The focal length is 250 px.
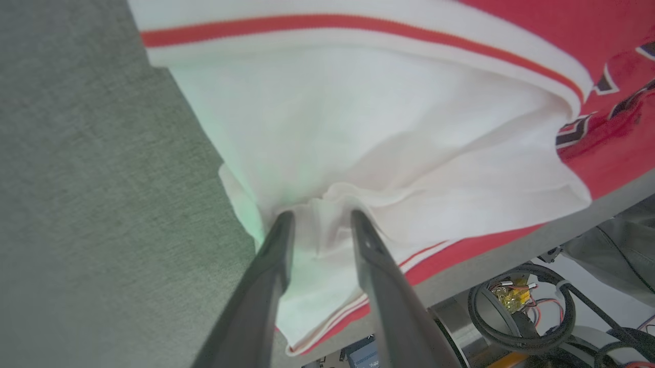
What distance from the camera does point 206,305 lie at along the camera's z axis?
0.150m

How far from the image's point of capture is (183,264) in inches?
5.33

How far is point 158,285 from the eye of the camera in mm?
138

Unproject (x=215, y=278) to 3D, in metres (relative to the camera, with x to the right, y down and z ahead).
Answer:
(-0.063, 0.057, 0.143)

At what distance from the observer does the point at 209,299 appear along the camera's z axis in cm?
14.9

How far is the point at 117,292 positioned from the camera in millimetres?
132

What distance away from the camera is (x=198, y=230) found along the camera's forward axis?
0.126 meters

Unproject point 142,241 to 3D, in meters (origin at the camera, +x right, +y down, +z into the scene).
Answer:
(-0.090, 0.031, 0.121)

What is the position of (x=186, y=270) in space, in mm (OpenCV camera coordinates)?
(-77, 51, 137)

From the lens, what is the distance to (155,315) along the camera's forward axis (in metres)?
0.147

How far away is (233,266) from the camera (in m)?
0.141

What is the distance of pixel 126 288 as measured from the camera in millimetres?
133
